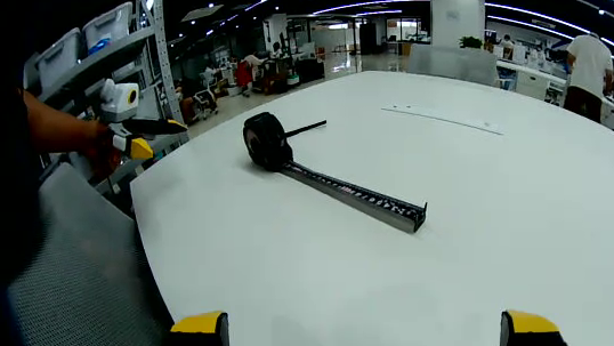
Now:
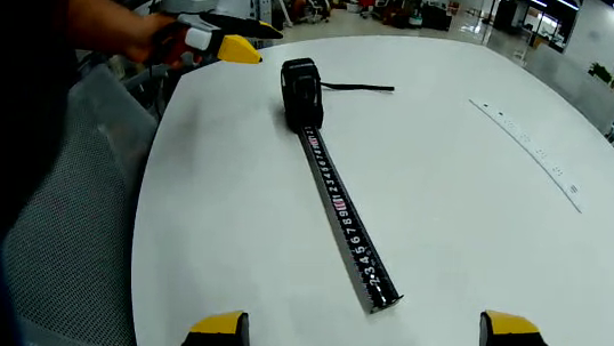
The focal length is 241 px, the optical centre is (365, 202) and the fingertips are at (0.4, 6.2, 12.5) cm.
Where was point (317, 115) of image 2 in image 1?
[288, 153]
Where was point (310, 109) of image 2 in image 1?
[281, 149]
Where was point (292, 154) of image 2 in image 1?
[284, 185]
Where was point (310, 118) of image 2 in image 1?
[283, 156]
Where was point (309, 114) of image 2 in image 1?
[281, 154]
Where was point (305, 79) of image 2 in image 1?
[273, 124]
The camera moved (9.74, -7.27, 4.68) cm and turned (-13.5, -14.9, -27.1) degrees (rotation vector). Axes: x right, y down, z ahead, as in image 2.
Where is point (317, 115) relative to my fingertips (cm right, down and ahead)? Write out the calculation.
In image 1: (288, 153)
Lens distortion: small
Corrected for the turn = (288, 153) rotated by (13.5, 14.9, 27.1) degrees = (393, 77)
Parallax in x = 393 - 317 = 76 px
Pixels from centre = 393 - 365 = 28 px
Depth = (focal length * move right - pixels from centre * move ahead) / parallax = (241 * 9.74 - 28 * 4.68) / 76 = (2347.34 - 131.04) / 76 = 2216.3 / 76 = 29.2 cm
Right of the camera ≈ -6.1 cm
Down from the camera ≈ -11.1 cm
Offset = (right, down, depth) - fingertips = (-6.1, -11.1, 29.2) - (0.4, 6.2, 12.5) = (-6.5, -17.3, 16.7) cm
Between the fingers? no
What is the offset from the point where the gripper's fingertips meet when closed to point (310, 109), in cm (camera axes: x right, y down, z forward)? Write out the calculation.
In image 1: (281, 149)
Lens distortion: small
Corrected for the turn = (281, 149) rotated by (13.5, 14.9, 27.1) degrees = (388, 70)
Parallax in x = 388 - 310 = 78 px
Pixels from centre = 388 - 365 = 23 px
Depth = (focal length * move right - pixels from centre * move ahead) / parallax = (241 * 9.74 - 23 * 4.68) / 78 = (2347.34 - 107.64) / 78 = 2239.7 / 78 = 28.7 cm
Right of the camera ≈ -7.0 cm
Down from the camera ≈ -11.9 cm
Offset = (right, down, depth) - fingertips = (-7.0, -11.9, 28.7) - (0.4, 6.2, 12.5) = (-7.4, -18.1, 16.2) cm
Between the fingers? no
